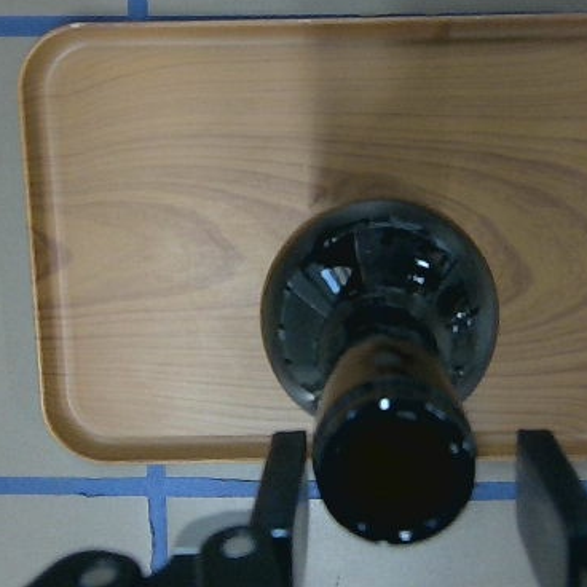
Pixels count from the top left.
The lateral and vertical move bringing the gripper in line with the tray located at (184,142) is 98 mm to the left and 68 mm up.
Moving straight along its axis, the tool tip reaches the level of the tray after 219 mm.
